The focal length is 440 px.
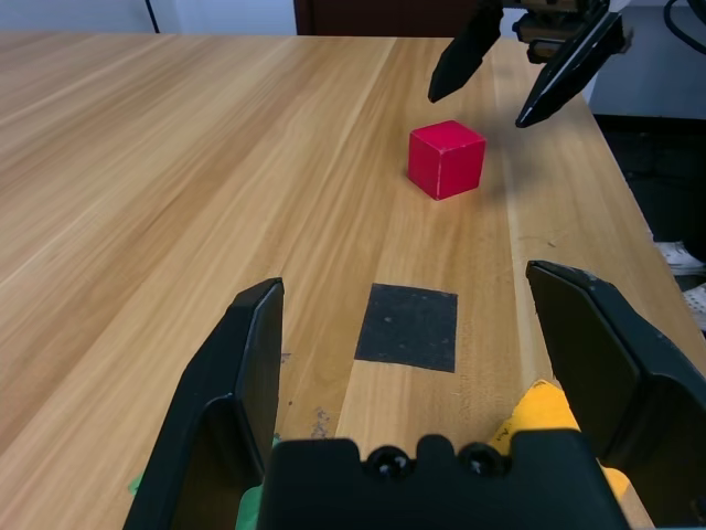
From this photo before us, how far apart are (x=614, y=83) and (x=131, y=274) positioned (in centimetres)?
247.1

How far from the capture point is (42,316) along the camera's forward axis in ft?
0.800

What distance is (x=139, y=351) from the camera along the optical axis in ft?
0.733

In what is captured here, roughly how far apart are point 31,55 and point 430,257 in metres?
0.712

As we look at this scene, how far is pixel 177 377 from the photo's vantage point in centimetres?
21.1

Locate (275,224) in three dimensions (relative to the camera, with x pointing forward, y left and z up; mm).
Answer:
(305, 55, 29)

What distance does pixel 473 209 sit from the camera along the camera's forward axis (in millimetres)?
311

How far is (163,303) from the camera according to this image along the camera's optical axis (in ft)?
0.819

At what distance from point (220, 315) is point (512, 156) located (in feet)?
0.891

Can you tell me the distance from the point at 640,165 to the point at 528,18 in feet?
6.737

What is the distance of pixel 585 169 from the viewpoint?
34.7 centimetres

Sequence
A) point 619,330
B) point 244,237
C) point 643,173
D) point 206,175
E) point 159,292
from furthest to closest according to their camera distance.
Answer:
point 643,173, point 206,175, point 244,237, point 159,292, point 619,330

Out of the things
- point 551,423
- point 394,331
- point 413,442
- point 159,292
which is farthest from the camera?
point 159,292

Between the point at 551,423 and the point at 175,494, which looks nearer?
the point at 175,494

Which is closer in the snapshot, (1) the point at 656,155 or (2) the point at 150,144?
(2) the point at 150,144

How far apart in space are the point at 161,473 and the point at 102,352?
7.49 inches

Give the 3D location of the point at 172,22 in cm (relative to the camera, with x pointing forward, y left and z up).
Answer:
(187.8, 79.4, 106.1)

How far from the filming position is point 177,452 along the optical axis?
0.067m

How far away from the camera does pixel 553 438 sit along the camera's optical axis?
0.200ft

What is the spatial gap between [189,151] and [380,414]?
0.308 m

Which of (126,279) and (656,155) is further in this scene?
(656,155)

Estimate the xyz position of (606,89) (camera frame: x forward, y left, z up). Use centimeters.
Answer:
(212.4, -124.5, 86.5)

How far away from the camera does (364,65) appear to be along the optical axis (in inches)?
21.81
